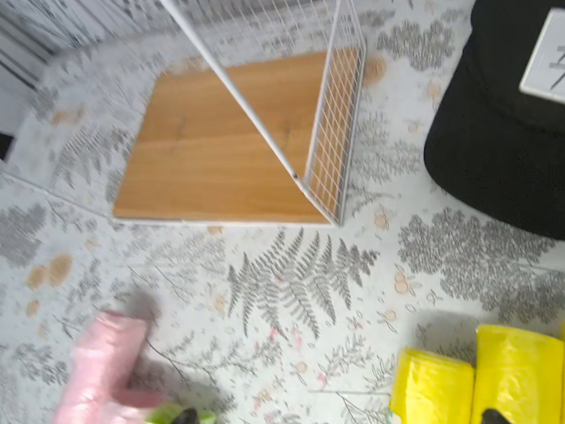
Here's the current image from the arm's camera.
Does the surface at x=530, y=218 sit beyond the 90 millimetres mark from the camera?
Yes

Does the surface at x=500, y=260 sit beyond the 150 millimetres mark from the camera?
Yes

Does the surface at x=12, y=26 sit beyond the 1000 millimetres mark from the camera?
No

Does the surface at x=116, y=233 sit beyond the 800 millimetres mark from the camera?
No

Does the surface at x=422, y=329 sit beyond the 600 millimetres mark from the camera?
No

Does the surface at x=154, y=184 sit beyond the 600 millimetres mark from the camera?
No

